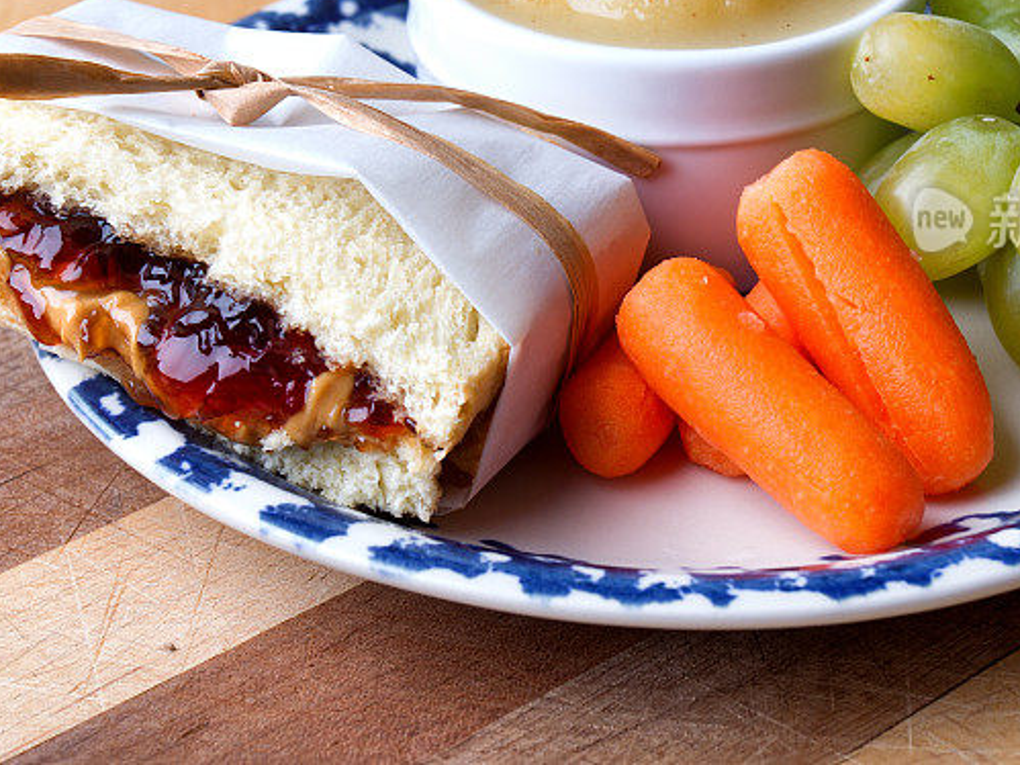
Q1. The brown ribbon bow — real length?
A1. 10.1cm

